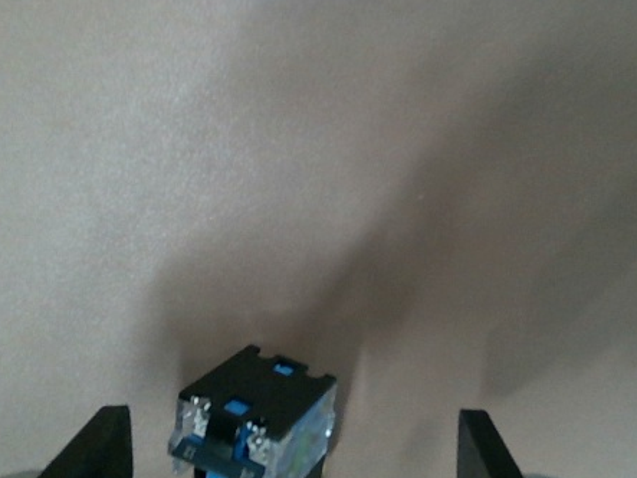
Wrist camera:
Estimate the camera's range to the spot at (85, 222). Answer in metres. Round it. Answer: 0.16
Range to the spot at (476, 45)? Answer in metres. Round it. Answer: 0.14
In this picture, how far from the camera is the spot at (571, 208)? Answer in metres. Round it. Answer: 0.15
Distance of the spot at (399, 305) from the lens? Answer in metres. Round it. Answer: 0.16
